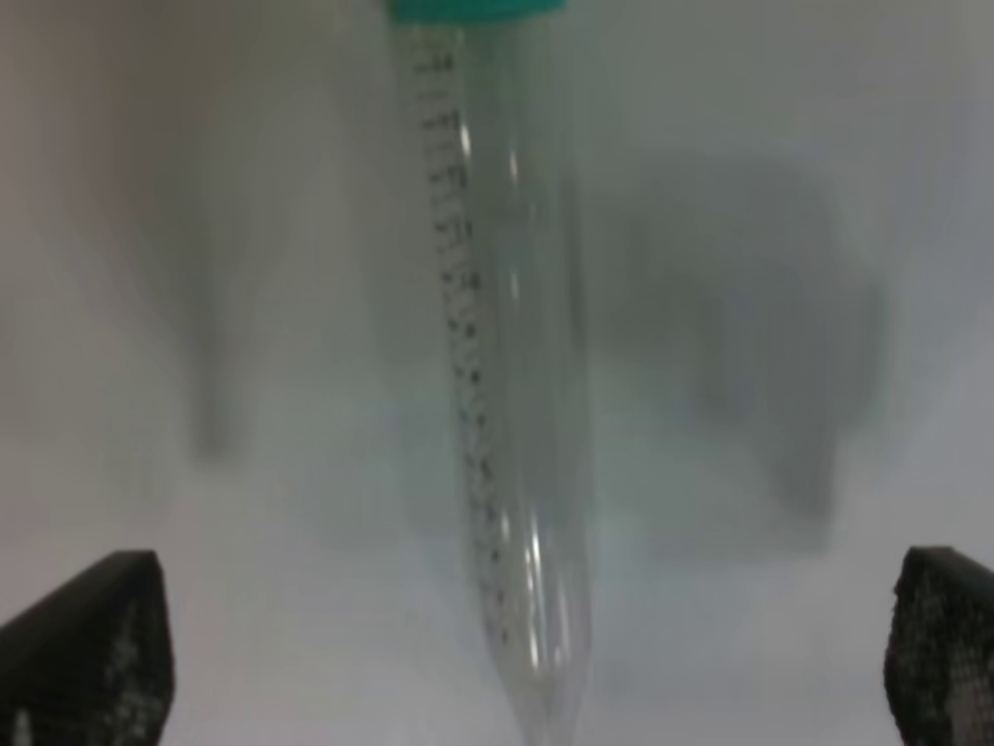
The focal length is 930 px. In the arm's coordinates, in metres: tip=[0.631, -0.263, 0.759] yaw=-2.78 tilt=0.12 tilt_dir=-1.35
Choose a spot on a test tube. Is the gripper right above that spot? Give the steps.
Test tube: at (505, 389)
Spot straight below the gripper: (517, 510)
Error right in the image ≈ -0.002 m
Error up in the image ≈ 0.020 m
Image right, in the arm's axes = (cos(yaw), sin(yaw)) = (cos(-2.78), sin(-2.78)) = (-0.935, -0.354)
Image up, in the arm's axes = (-sin(yaw), cos(yaw)) = (0.354, -0.935)
Move = error right × image right + error up × image up = -0.002 × (-0.935, -0.354) + 0.020 × (0.354, -0.935) = (0.009, -0.018) m
Target = tip + move = (0.631, -0.263) + (0.009, -0.018) = (0.640, -0.281) m
Distance to move = √(0.009² + (-0.018)²) = 0.02012 m
Lined up (within 0.02 m)? 0.02012 ≥ 0.02, so no
